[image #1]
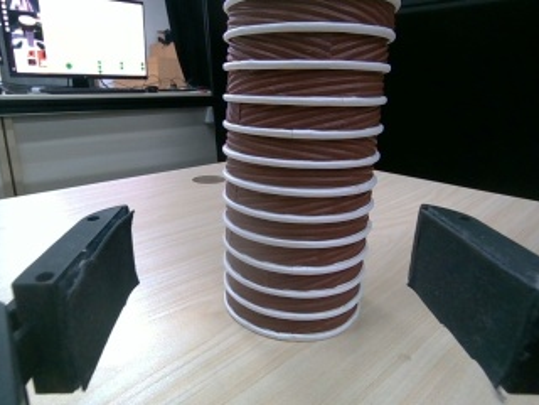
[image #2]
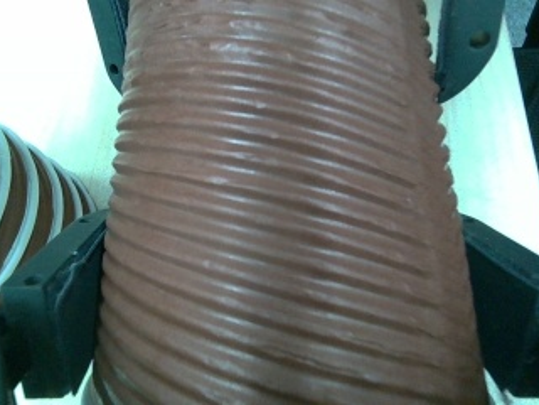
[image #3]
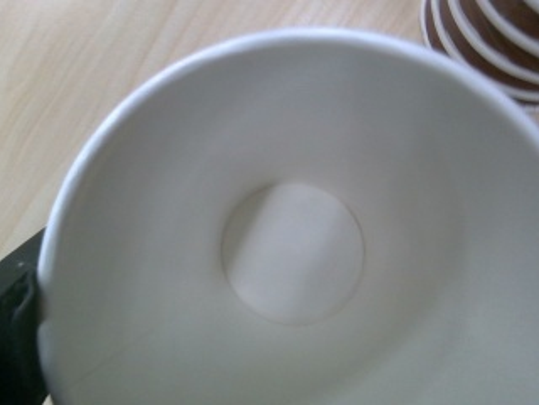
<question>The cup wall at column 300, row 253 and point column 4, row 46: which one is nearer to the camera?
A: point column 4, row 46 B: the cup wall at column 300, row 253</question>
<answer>B</answer>
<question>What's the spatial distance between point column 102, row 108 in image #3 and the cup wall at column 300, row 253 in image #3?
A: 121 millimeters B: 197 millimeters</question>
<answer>A</answer>
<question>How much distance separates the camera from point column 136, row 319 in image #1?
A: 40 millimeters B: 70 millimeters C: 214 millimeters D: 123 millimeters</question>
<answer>C</answer>
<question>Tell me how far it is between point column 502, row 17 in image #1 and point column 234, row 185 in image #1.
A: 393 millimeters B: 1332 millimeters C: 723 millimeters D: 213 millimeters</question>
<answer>C</answer>
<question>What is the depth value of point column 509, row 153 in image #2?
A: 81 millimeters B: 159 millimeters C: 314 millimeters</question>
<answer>B</answer>
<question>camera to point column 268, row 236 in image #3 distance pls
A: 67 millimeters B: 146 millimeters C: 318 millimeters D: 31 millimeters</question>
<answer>B</answer>
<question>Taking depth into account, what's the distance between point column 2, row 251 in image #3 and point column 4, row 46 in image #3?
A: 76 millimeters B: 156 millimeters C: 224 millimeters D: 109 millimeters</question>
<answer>D</answer>
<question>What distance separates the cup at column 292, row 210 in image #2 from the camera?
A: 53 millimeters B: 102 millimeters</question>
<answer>A</answer>
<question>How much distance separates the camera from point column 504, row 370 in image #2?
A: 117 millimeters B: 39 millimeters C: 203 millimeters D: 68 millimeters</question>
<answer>D</answer>
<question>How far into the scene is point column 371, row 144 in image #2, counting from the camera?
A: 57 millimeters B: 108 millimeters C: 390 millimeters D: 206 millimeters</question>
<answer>A</answer>
